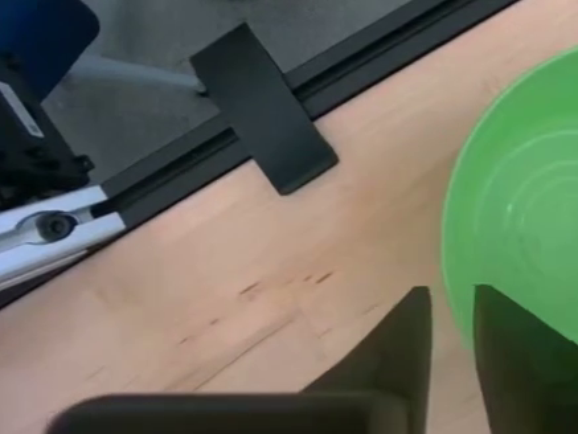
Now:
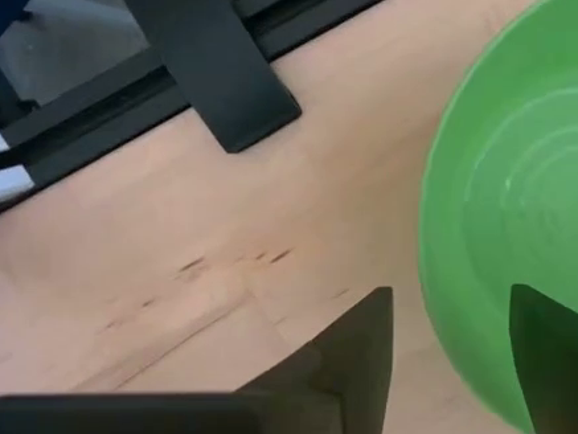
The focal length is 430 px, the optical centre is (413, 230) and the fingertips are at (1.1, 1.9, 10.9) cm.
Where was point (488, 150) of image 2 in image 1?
[493, 180]
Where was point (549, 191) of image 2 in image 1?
[545, 214]
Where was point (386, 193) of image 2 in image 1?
[408, 223]
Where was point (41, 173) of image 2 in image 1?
[130, 218]
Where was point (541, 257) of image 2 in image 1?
[540, 270]
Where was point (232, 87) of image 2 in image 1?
[284, 143]
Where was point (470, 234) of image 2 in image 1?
[480, 252]
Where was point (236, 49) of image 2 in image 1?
[285, 112]
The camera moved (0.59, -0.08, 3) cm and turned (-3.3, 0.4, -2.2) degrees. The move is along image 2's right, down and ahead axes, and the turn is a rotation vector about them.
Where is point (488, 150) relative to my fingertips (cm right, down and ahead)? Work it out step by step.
Match in image 1: (493, 180)
Lens distortion: small
With the camera's turn undone = (493, 180) rotated by (3.3, -0.4, 2.2) degrees = (493, 158)
Shift in y = 158 - 150 = 8 px, too small to triangulate
Estimated depth ~ 13.3 cm
Right of the camera = (x - centre x) * depth / focal length = (488 - 413) * 13.3 / 430 = 2.3 cm
Down from the camera = (y - centre y) * depth / focal length = (150 - 230) * 13.3 / 430 = -2.5 cm
From the fingertips = (right, down, depth) - fingertips = (2.3, -2.5, 13.3) - (1.1, 1.9, 10.9) = (1.2, -4.4, 2.4) cm
Would the fingertips close on that exact spot? no
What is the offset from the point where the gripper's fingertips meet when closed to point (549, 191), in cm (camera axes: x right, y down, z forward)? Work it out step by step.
Match in image 1: (545, 214)
Lens distortion: small
With the camera's turn undone = (545, 214) rotated by (3.3, -0.4, 2.2) degrees = (543, 194)
Shift in x = 543 - 549 = -6 px, too small to triangulate
Estimated depth ~ 13.8 cm
Right of the camera = (x - centre x) * depth / focal length = (549 - 413) * 13.8 / 430 = 4.4 cm
Down from the camera = (y - centre y) * depth / focal length = (191 - 230) * 13.8 / 430 = -1.3 cm
From the fingertips = (right, down, depth) - fingertips = (4.4, -1.3, 13.8) - (1.1, 1.9, 10.9) = (3.3, -3.2, 2.9) cm
Would the fingertips close on that exact spot? no
